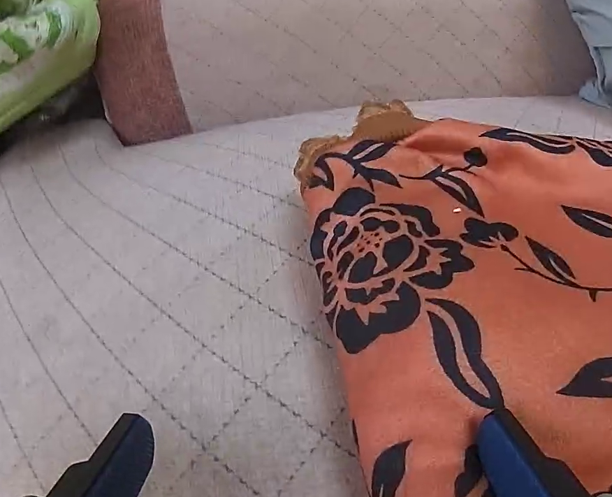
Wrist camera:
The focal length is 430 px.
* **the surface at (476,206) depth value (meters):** 0.172
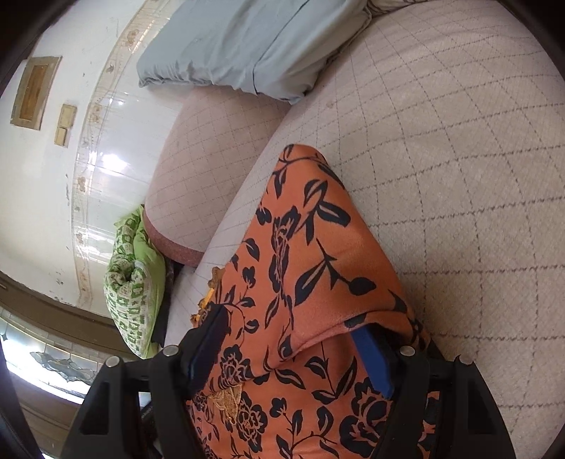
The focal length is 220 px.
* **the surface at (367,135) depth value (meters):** 0.161
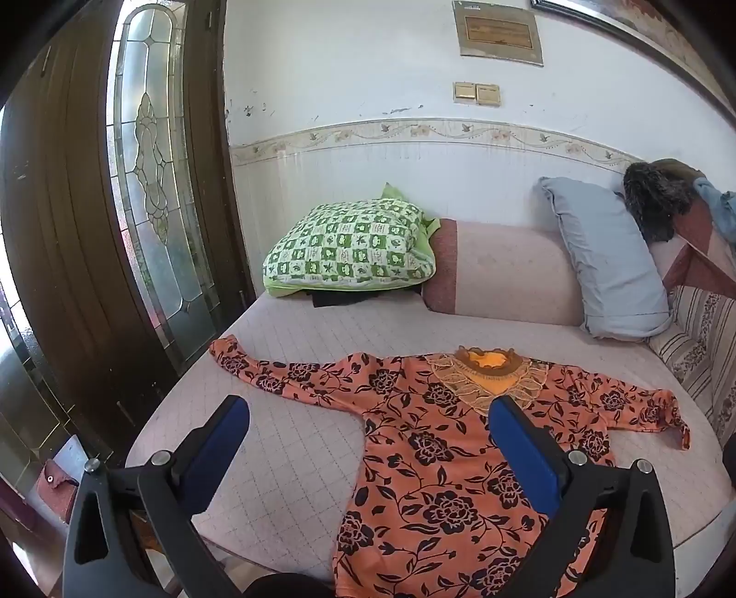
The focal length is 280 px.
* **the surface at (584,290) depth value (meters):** 0.607
